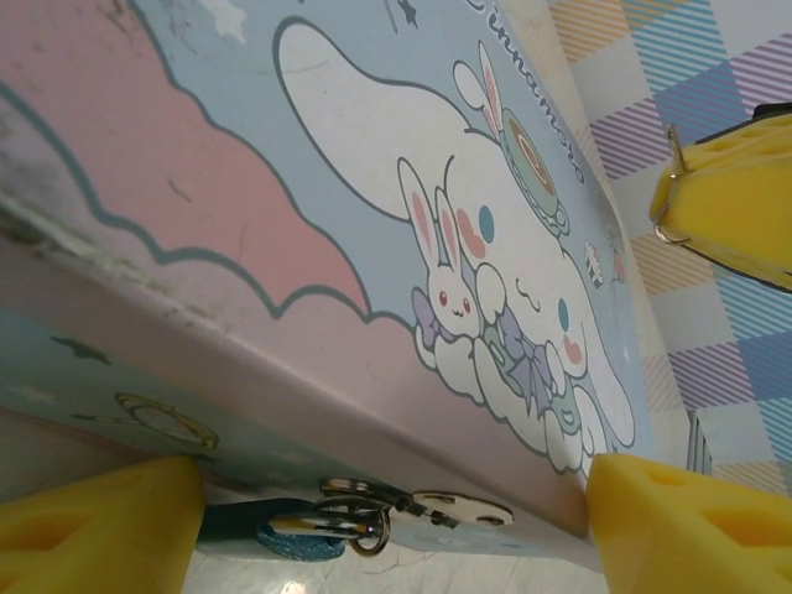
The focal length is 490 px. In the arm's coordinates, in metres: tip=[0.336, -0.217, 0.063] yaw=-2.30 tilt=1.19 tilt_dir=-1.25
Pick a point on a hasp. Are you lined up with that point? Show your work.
Hasp: pixel (460, 507)
Going straight down, the gripper lands at: (393, 482)
Error right in the image: about 0.001 m
Error up in the image: about -0.006 m
Image right, in the arm's axes = (cos(yaw), sin(yaw)) = (cos(-2.30), sin(-2.30)) = (-0.666, -0.746)
Image up, in the arm's axes = (-sin(yaw), cos(yaw)) = (0.746, -0.666)
Move = error right * image right + error up * image up = 0.001 * (-0.666, -0.746) + (-0.006) * (0.746, -0.666) = (-0.005, 0.003) m
Goal = tip + move = (0.336, -0.217) + (-0.005, 0.003) = (0.331, -0.214) m
Length of the move = sqrt((-0.005)^2 + 0.003^2) = 0.006 m
Lined up (within 0.02 m)? 0.006 < 0.02, so yes
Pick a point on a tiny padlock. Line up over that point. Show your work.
Tiny padlock: pixel (295, 540)
Going straight down, the gripper lands at: (393, 482)
Error right in the image: about -0.011 m
Error up in the image: about -0.011 m
Image right, in the arm's axes = (cos(yaw), sin(yaw)) = (cos(-2.30), sin(-2.30)) = (-0.666, -0.746)
Image up, in the arm's axes = (-sin(yaw), cos(yaw)) = (0.746, -0.666)
Move = error right * image right + error up * image up = -0.011 * (-0.666, -0.746) + (-0.011) * (0.746, -0.666) = (-0.001, 0.016) m
Goal = tip + move = (0.336, -0.217) + (-0.001, 0.016) = (0.335, -0.201) m
Length of the move = sqrt((-0.001)^2 + 0.016^2) = 0.016 m
Lined up before moving (within 0.02 m)? 0.016 < 0.02, so yes
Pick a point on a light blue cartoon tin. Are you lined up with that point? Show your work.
Light blue cartoon tin: pixel (371, 186)
Going straight down, the gripper lands at: (393, 482)
Error right in the image: about -0.036 m
Error up in the image: about 0.034 m
Image right, in the arm's axes = (cos(yaw), sin(yaw)) = (cos(-2.30), sin(-2.30)) = (-0.666, -0.746)
Image up, in the arm's axes = (-sin(yaw), cos(yaw)) = (0.746, -0.666)
Move = error right * image right + error up * image up = -0.036 * (-0.666, -0.746) + 0.034 * (0.746, -0.666) = (0.049, 0.004) m
Goal = tip + move = (0.336, -0.217) + (0.049, 0.004) = (0.385, -0.213) m
Length of the move = sqrt(0.049^2 + 0.004^2) = 0.049 m
Lined up (within 0.02 m)? 0.049 >= 0.02, so no
